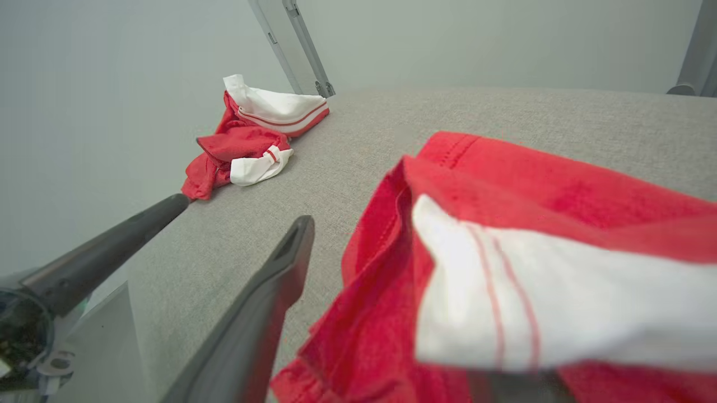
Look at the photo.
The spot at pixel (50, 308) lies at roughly 11.9 centimeters from the camera.
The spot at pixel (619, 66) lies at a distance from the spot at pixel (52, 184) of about 116.3 centimeters.
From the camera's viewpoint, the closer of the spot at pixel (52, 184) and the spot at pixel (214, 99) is the spot at pixel (52, 184).
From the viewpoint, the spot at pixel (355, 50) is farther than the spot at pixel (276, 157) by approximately 47.9 centimeters.
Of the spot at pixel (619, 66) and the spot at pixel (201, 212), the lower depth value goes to the spot at pixel (201, 212).
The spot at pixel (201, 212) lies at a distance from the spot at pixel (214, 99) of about 59.2 centimeters.
